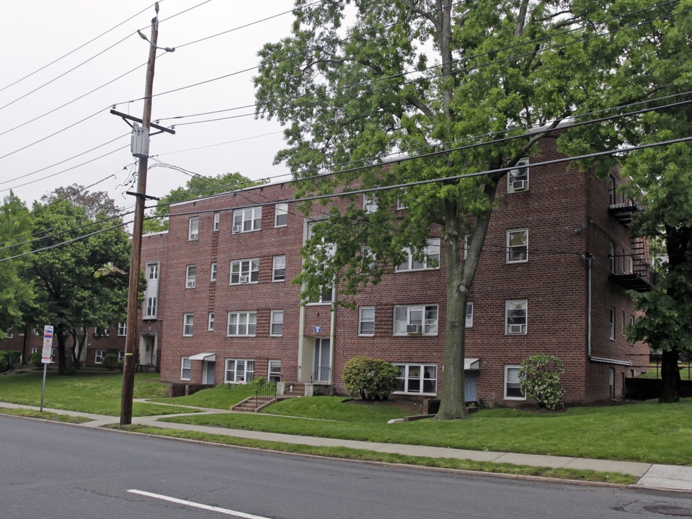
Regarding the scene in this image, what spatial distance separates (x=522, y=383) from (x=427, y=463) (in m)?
11.9

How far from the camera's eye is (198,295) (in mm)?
37257

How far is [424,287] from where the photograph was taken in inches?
1129

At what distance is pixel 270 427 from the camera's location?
1951 centimetres

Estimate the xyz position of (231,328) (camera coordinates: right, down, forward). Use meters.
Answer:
(-5.89, 3.52, 35.48)

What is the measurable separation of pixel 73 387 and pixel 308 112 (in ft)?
81.1

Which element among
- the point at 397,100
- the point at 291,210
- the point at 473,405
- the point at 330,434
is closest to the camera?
the point at 330,434

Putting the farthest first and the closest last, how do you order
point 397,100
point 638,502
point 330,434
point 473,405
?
point 473,405 > point 397,100 > point 330,434 > point 638,502

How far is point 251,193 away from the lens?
34675 millimetres

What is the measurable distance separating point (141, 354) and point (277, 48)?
34.8 m

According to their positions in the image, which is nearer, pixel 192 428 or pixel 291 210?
pixel 192 428

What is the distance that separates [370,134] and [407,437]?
28.6ft

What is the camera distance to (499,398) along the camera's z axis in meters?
26.1

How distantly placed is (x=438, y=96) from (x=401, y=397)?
12.3m

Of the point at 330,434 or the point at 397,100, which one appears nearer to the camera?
the point at 330,434

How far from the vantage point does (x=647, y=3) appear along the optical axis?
17.8 meters

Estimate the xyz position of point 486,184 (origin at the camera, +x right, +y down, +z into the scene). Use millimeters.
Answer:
(4338, -2319, 22055)

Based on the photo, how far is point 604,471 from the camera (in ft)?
40.9

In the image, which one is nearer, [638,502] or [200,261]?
[638,502]

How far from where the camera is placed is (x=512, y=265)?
86.9 feet

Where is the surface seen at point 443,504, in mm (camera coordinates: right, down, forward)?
(1275, 3212, 9280)

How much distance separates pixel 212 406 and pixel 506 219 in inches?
562

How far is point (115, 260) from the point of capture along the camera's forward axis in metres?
45.9
